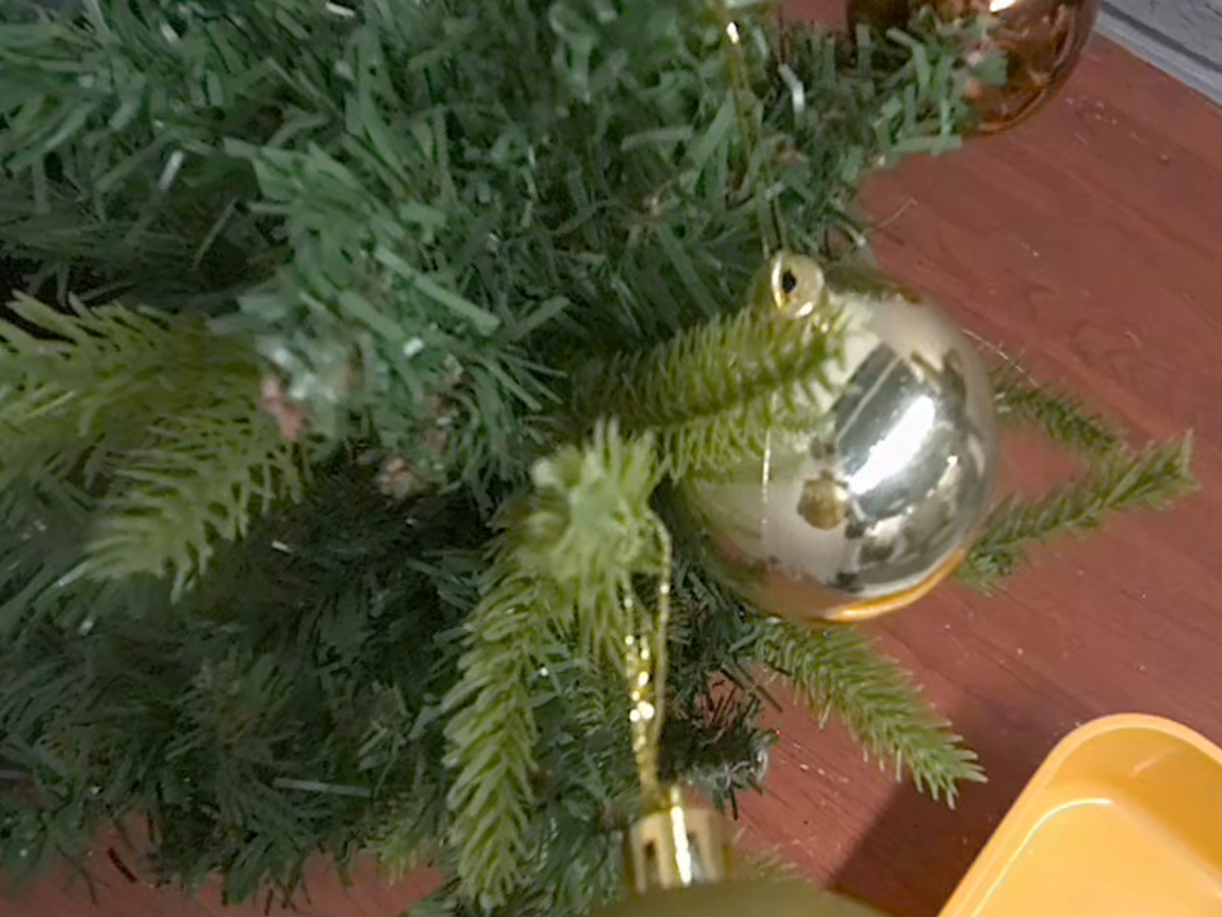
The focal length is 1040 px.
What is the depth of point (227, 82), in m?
0.146
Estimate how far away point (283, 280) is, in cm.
10.9
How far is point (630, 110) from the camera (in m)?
0.133
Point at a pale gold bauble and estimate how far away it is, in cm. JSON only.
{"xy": [839, 525], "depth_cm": 16.4}
